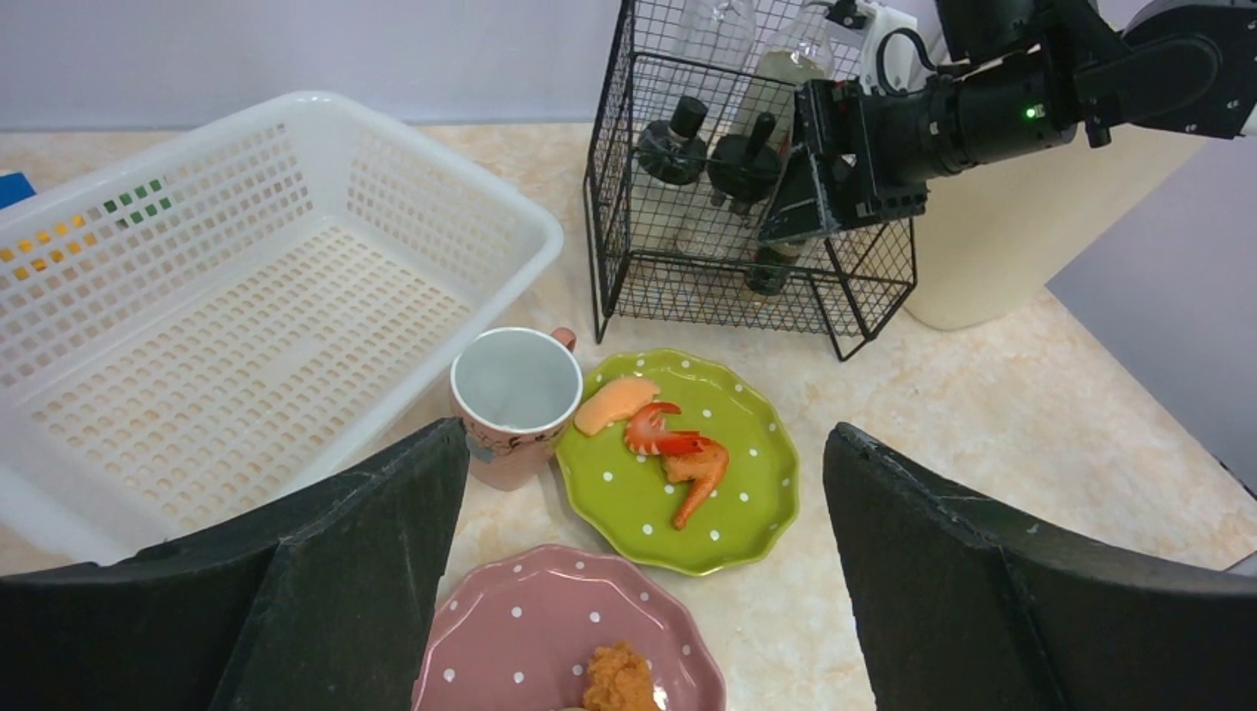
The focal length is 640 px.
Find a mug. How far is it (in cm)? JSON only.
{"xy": [516, 384], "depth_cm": 45.4}
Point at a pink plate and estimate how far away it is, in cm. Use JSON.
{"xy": [552, 603], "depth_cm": 41.1}
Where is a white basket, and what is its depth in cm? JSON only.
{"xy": [255, 277], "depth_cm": 51.6}
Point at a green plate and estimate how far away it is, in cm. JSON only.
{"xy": [621, 495], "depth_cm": 47.2}
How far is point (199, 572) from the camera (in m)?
0.063
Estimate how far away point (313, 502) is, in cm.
9.4
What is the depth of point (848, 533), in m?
0.129
